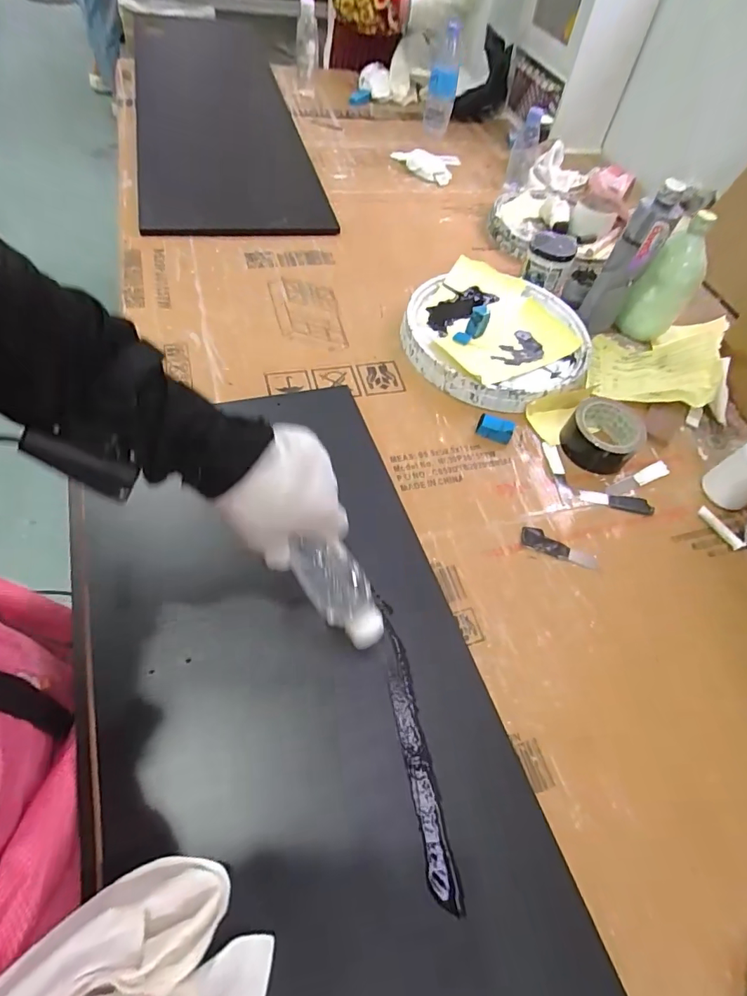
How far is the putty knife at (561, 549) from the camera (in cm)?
58.9
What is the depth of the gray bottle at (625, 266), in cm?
75.9
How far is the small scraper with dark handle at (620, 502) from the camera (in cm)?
64.9
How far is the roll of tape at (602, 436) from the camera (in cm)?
68.2
